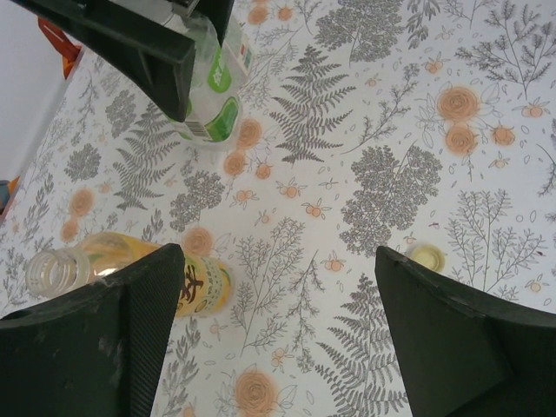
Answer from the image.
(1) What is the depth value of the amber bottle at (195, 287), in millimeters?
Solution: It's 294 mm away.
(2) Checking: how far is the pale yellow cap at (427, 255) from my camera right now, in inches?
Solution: It's roughly 12.9 in from the lens.
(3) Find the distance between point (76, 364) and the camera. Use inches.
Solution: That's 3.0 in.
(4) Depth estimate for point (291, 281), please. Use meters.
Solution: The depth is 0.361 m.
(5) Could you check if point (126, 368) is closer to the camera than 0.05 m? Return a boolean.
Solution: false
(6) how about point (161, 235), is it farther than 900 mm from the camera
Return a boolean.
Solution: false
